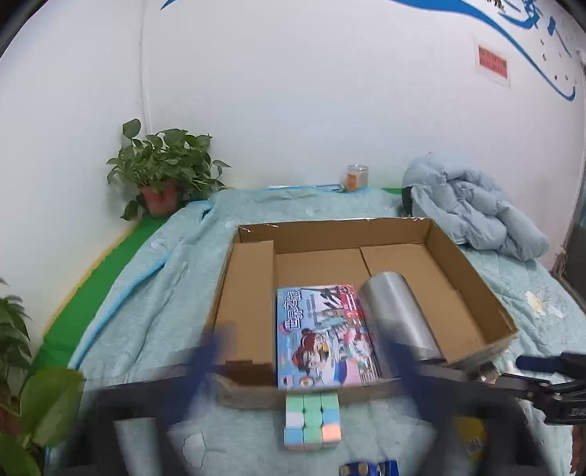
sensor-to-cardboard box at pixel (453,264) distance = 0.417 m.
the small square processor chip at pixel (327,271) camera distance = No small square processor chip in view.
